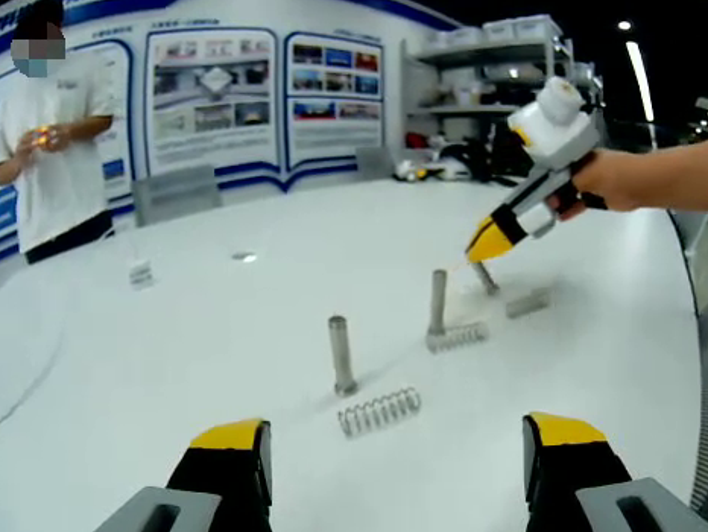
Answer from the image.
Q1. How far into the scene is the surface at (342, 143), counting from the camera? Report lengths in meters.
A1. 2.536m

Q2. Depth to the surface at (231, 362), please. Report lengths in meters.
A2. 0.253m

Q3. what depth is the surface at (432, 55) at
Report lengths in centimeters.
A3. 236.8cm

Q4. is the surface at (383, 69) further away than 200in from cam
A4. Nope

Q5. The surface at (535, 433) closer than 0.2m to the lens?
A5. Yep

